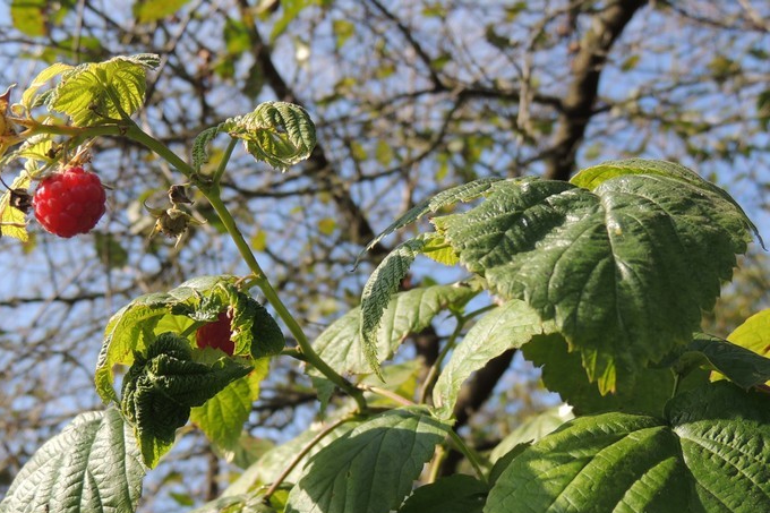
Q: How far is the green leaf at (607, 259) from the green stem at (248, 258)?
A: 9.6 centimeters
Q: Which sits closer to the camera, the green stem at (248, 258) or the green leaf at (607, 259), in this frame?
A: the green leaf
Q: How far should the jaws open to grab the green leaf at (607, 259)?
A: 6.3 centimeters
